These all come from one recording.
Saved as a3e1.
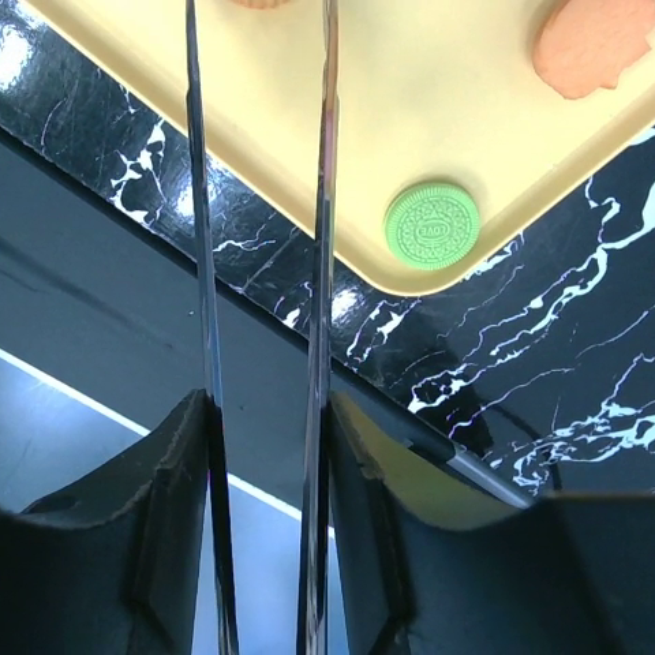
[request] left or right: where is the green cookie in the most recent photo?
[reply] Right.
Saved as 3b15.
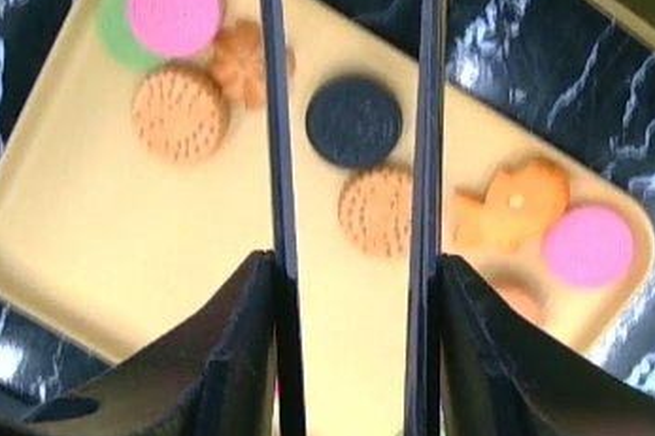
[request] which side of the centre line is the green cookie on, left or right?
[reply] Left.
